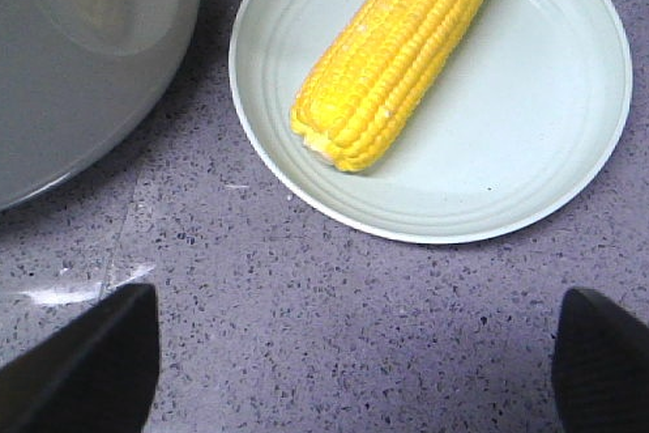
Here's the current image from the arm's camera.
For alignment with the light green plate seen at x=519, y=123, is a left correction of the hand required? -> no
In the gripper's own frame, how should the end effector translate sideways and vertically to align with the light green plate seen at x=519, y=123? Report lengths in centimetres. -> 7.9 centimetres right / 2.3 centimetres down
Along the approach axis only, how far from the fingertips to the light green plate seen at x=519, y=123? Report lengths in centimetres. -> 21.0 centimetres
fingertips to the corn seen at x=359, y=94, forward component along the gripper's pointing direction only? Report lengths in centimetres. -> 17.9 centimetres
